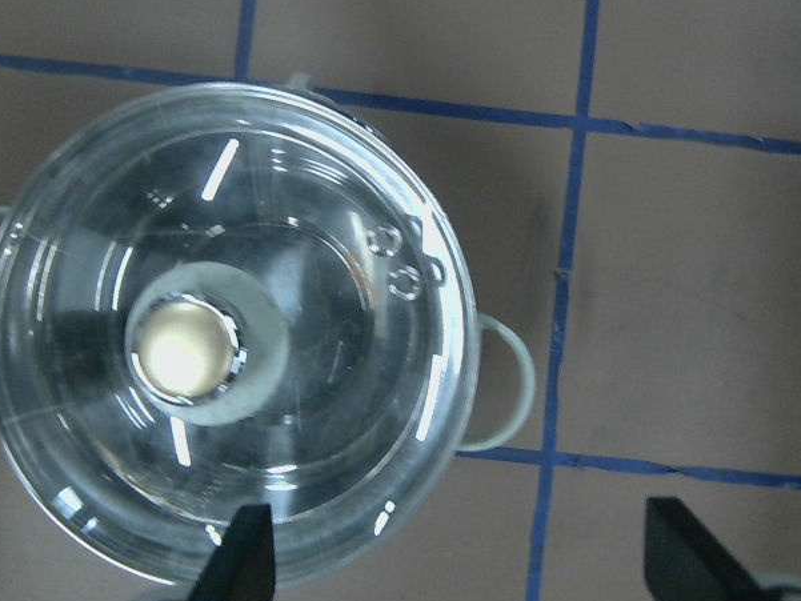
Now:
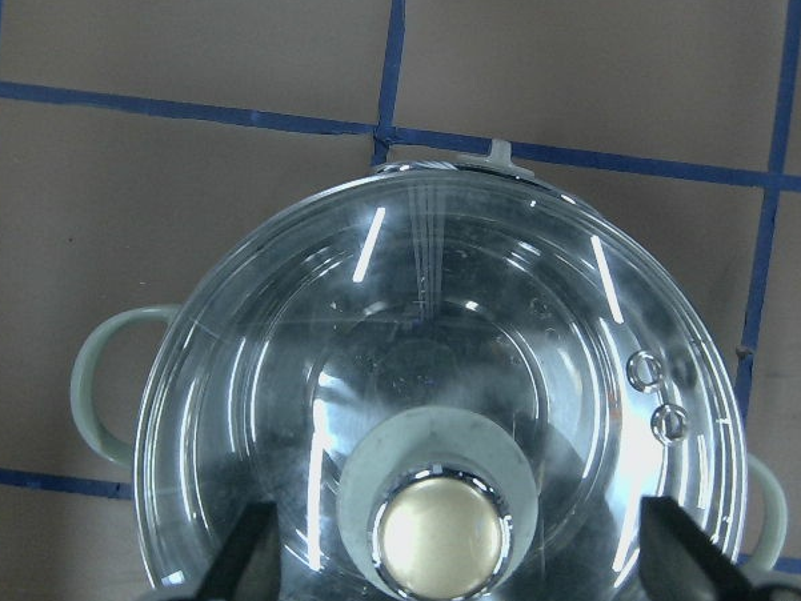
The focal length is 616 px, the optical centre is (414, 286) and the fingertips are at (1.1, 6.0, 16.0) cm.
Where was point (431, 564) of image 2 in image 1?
[174, 364]
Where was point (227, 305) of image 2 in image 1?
[62, 200]
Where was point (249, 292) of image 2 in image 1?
[82, 191]
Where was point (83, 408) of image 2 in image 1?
out of view
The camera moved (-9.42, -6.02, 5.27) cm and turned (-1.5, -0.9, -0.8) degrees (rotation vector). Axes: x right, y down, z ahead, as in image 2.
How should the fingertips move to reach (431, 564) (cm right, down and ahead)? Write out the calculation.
Match in image 1: (174, 364)
Lens distortion: small
Corrected for the turn = (174, 364) rotated by (1.5, 0.9, 0.8) degrees = (185, 344)
Shift in x = 185 - 431 = -246 px
Pixels from centre = 185 - 414 = -229 px
Depth = (focal length × move right - pixels from centre × move ahead) / shift = (616 × (-9.42) - (-229) × 5.27) / (-246) = (-5802.72 - (-1206.83)) / (-246) = -4595.89 / (-246) = 18.7 cm
Right of the camera = (x - centre x) × depth / focal length = (431 - 414) × 18.7 / 616 = 0.5 cm
Down from the camera = (y - centre y) × depth / focal length = (564 - 286) × 18.7 / 616 = 8.4 cm
Offset = (right, down, depth) - fingertips = (0.5, 8.4, 18.7) - (1.1, 6.0, 16.0) = (-0.6, 2.4, 2.7) cm
Would the fingertips close on that exact spot? no
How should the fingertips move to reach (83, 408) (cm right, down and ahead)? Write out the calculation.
Match in image 1: out of view, so can't triangulate
Depth by eye ≈ 25.8 cm
Right of the camera = (x - centre x) × depth / focal length = (83 - 414) × 25.8 / 616 = -13.9 cm
Down from the camera = (y - centre y) × depth / focal length = (408 - 286) × 25.8 / 616 = 5.1 cm
Offset = (right, down, depth) - fingertips = (-13.9, 5.1, 25.8) - (1.1, 6.0, 16.0) = (-15.0, -0.9, 9.8) cm
Would the fingertips close on that exact spot? no
